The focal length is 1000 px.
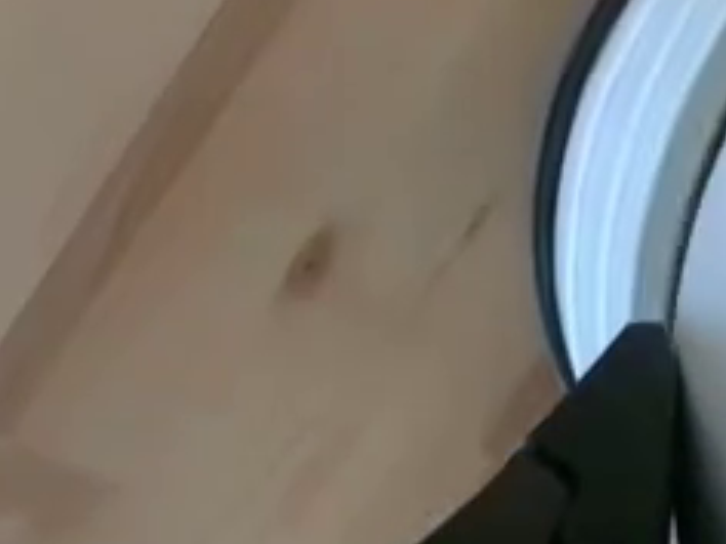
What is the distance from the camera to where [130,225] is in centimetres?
24.0

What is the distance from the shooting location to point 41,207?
23.8 centimetres

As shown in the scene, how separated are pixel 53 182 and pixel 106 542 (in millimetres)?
89

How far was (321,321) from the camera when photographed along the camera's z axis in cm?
25.0

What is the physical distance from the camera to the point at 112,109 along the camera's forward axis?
23.3cm

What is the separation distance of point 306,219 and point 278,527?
0.262 feet

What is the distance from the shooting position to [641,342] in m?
0.096

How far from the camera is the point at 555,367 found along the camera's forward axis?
0.258 m

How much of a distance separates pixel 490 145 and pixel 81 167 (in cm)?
9.1

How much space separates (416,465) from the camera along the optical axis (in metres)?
0.264

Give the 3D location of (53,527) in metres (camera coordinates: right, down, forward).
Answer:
(-0.070, 0.059, 0.261)

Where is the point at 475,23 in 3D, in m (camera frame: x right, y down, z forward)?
(0.026, -0.059, 0.231)

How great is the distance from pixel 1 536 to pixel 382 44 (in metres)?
0.145

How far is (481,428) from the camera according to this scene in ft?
0.860

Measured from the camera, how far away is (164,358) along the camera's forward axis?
0.250 metres

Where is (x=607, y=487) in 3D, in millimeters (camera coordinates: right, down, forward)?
(17, 15, 67)

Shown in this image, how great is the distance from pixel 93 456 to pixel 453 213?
0.333 feet

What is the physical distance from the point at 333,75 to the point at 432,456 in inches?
3.96
